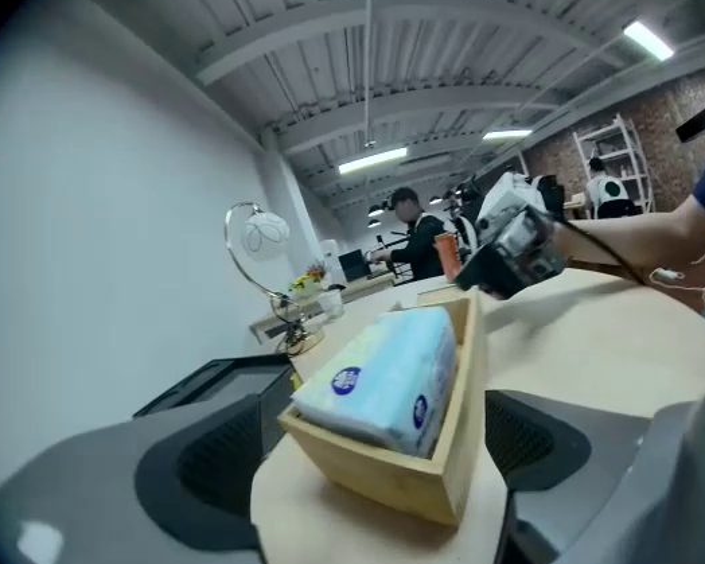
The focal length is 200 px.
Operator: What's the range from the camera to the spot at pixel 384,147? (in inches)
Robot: ~142.7 in.
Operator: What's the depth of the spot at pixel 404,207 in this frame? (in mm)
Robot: ~1363 mm.
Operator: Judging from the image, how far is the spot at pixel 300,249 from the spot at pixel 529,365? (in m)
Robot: ~2.428 m.
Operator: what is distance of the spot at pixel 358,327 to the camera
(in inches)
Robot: ~20.3 in.
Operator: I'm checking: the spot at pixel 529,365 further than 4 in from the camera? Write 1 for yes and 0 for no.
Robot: 1
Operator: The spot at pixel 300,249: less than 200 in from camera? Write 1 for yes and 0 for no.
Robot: 1
